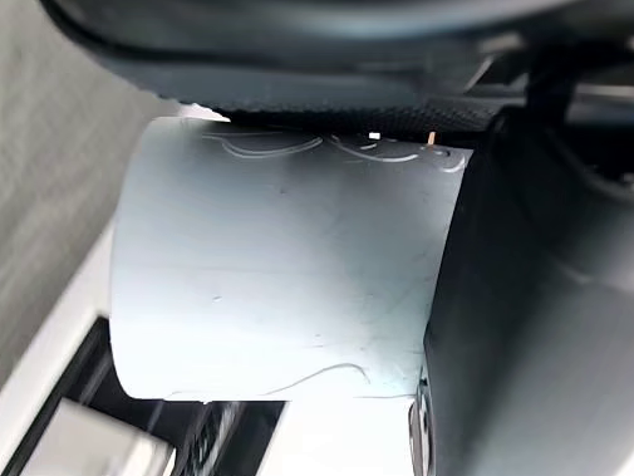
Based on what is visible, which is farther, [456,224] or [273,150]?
[273,150]

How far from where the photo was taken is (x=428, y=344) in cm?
7.3

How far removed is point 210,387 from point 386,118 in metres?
0.070

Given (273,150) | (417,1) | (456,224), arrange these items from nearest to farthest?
1. (417,1)
2. (456,224)
3. (273,150)

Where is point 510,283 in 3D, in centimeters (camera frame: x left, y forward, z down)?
(-2.5, 4.6, 0.6)

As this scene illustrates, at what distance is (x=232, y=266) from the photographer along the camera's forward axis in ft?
0.249

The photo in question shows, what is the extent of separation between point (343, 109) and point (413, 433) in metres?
0.071

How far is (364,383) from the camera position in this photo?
7.9cm

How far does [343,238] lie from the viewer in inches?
2.95

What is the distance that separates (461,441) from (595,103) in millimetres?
53

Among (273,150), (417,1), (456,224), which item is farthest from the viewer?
(273,150)

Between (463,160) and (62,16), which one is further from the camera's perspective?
(463,160)

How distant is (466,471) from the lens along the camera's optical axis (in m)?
0.060

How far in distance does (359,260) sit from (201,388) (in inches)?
1.79

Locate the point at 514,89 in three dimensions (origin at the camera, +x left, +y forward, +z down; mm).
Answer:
(-29, 52, -22)

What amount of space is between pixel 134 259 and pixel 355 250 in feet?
0.141

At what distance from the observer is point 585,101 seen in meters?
0.038

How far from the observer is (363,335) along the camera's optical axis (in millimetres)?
76

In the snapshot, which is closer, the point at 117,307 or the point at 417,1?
the point at 417,1

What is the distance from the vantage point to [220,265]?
7.6cm

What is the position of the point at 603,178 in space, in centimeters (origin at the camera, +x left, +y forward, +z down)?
(-3.0, 3.6, -0.6)

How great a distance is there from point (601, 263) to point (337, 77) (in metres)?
0.040

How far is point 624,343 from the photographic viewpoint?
40 millimetres
